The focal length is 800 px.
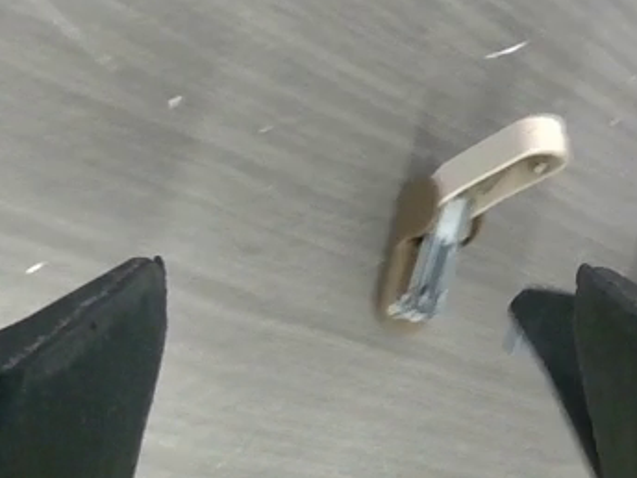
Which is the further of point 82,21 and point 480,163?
point 480,163

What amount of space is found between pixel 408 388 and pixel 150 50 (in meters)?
0.180

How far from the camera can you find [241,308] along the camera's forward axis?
308 mm

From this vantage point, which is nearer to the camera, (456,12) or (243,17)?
(243,17)

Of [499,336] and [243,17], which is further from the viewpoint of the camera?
[499,336]

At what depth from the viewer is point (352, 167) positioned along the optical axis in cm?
32.5

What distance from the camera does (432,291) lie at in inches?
13.27

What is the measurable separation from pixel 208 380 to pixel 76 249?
70mm

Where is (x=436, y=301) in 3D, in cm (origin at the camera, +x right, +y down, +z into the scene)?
(5.1, 2.6, 34.1)

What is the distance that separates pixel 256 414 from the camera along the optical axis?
318mm

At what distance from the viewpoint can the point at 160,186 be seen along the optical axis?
286mm

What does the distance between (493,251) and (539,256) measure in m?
0.031

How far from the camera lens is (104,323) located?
0.404ft

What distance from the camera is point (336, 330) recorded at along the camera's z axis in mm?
332

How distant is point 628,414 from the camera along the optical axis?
118 millimetres

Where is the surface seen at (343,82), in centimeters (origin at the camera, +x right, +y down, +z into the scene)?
(1.1, -6.3, 31.7)

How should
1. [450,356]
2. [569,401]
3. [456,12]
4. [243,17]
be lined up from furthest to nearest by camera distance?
[450,356]
[456,12]
[243,17]
[569,401]

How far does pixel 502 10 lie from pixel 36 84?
20.4 cm

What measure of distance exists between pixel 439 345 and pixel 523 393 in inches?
2.45

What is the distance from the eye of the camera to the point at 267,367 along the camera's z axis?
0.318 metres

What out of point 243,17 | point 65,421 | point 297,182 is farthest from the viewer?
point 297,182

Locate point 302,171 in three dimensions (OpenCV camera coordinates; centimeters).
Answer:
(-0.5, -2.7, 31.3)

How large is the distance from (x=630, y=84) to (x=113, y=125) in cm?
26.8
